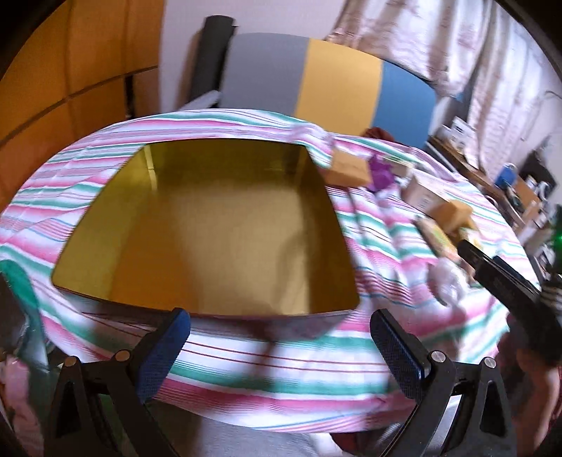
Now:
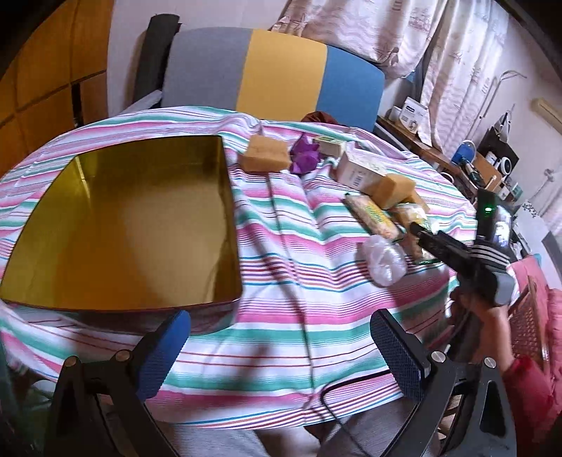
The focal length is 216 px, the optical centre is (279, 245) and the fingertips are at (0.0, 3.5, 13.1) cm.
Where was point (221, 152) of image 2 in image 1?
[306, 163]
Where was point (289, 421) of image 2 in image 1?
[355, 425]
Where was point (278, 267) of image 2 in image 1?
[370, 281]
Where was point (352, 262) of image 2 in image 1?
[424, 281]
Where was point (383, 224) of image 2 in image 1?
[446, 247]
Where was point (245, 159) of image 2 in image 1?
[328, 172]
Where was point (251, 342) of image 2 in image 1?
[347, 349]
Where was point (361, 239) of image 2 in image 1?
[430, 260]
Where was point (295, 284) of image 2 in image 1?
[384, 298]
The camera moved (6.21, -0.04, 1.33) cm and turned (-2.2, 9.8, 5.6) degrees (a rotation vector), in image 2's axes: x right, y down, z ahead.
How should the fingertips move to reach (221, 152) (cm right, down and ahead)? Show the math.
In image 1: (306, 163)
Lens distortion: too large to triangulate
Depth by eye ≈ 29.1 cm
Right of the camera ≈ -8.6 cm
Down from the camera ≈ -13.8 cm
Offset = (right, down, depth) - fingertips = (-8.6, -13.8, 29.1) - (0.0, 3.5, 13.1) = (-8.6, -17.3, 16.0) cm
Between the fingers? no
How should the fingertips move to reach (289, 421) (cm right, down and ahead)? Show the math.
In image 1: (355, 425)
Lens distortion: too large to triangulate
Depth by eye ≈ 13.2 cm
Right of the camera ≈ 0.8 cm
Down from the camera ≈ 14.2 cm
Offset = (right, down, depth) - fingertips = (0.8, 14.2, 13.2) - (0.0, 3.5, 13.1) = (0.8, 10.7, 0.1) cm
Between the fingers? no
